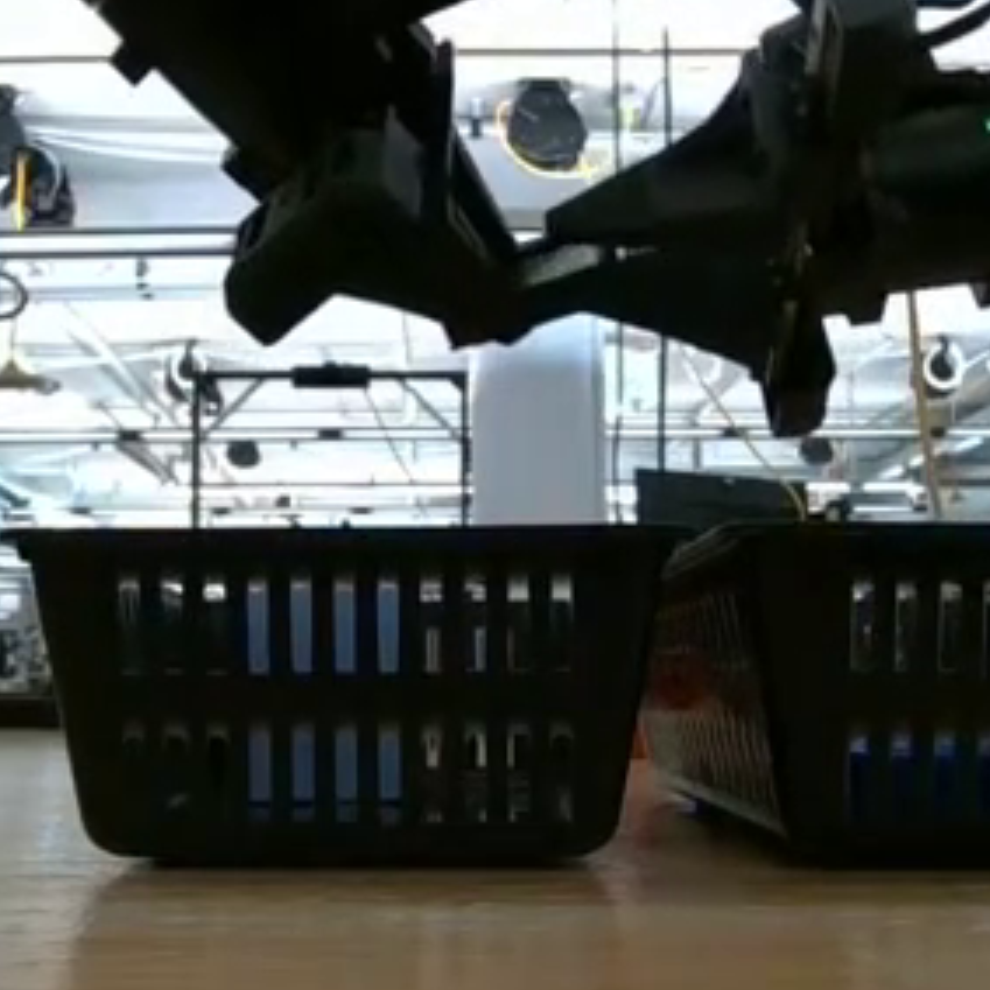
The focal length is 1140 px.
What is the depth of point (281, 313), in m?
0.291
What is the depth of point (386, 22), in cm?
30.9
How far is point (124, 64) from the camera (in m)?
0.317
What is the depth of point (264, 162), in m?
0.336
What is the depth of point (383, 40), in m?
0.310
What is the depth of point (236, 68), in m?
0.312
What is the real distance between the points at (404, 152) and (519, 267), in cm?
12.5
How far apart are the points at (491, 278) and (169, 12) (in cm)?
11.9
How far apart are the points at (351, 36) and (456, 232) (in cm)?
6.2
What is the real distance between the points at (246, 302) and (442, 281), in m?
0.087
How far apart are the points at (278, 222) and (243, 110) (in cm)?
6.5
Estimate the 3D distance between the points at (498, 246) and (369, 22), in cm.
10.2
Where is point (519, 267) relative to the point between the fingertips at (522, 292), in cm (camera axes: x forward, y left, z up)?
1.0, 0.0, 1.1
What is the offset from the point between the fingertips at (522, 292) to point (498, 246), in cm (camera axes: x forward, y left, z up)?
0.4, 0.8, 1.7
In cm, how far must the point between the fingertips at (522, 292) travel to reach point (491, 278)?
3.5
